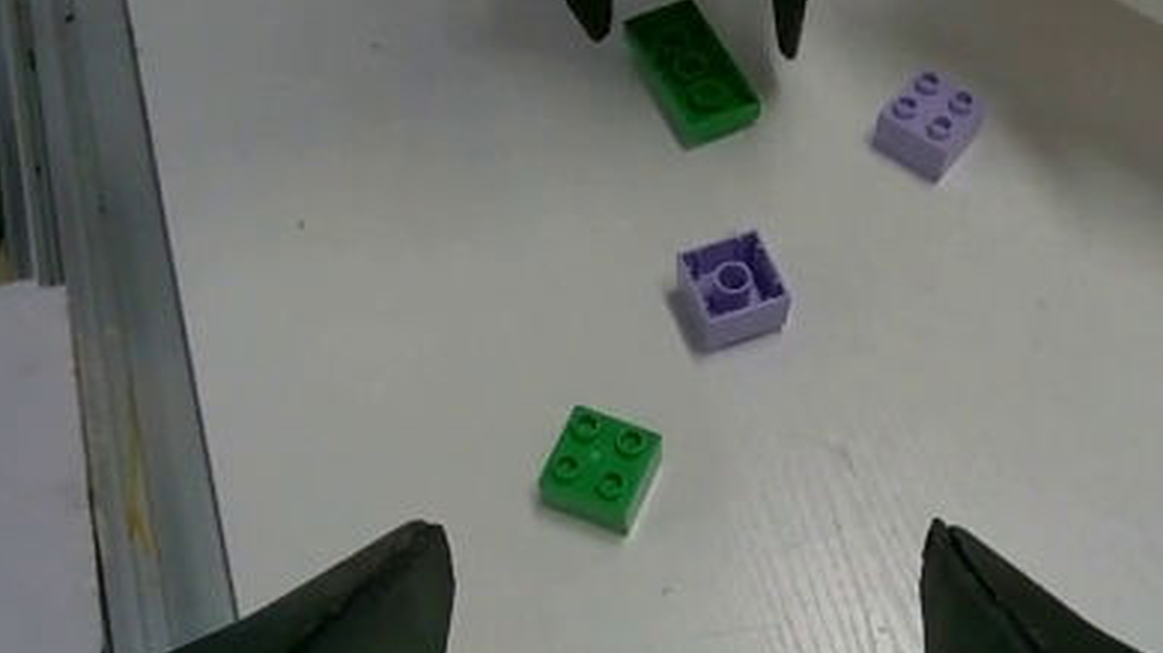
(1) If I put my fingers on the left side of the green brick at (684,61), from the camera's view, are they between the green brick at (684,61) and the purple brick at (928,123)? Answer in JSON.
Solution: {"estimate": "no"}
(2) After swapping the green brick at (684,61) with the purple brick at (928,123), is the purple brick at (928,123) on the right or left side of the green brick at (684,61), as seen by the camera? Answer in JSON.
Solution: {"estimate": "left"}
